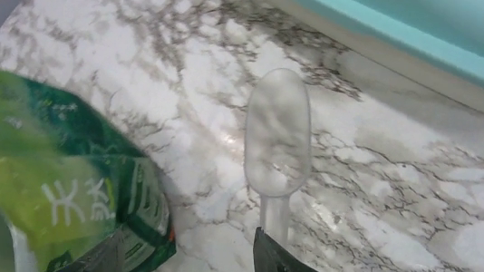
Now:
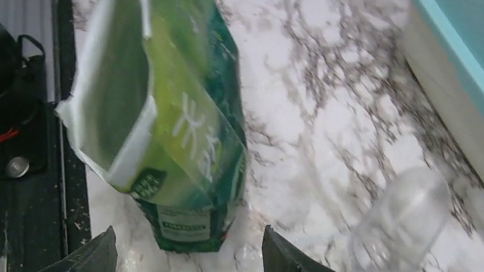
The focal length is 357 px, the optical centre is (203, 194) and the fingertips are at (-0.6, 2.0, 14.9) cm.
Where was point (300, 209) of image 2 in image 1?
[209, 171]
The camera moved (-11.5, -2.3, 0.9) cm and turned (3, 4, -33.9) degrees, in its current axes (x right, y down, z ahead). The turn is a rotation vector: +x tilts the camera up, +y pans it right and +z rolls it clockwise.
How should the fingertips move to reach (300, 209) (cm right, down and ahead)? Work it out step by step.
Same point in image 1: (209, 171)
Lens distortion: small
Corrected for the turn = (209, 171) rotated by (-3, -4, 33.9) degrees = (192, 189)
Disparity in x = 192 - 300 = -108 px
Pixels from centre = 192 - 203 = -11 px
Depth = (focal length * move right - pixels from centre * move ahead) / disparity = (357 * (-11.5) - (-11) * 0.9) / (-108) = (-4105.5 - (-9.9)) / (-108) = -4095.6 / (-108) = 37.9 cm
Right of the camera = (x - centre x) * depth / focal length = (300 - 203) * 37.9 / 357 = 10.3 cm
Down from the camera = (y - centre y) * depth / focal length = (209 - 194) * 37.9 / 357 = 1.6 cm
From the fingertips = (right, down, depth) - fingertips = (10.3, 1.6, 37.9) - (-0.6, 2.0, 14.9) = (10.9, -0.4, 23.0) cm
Is that point where the fingertips would close? no
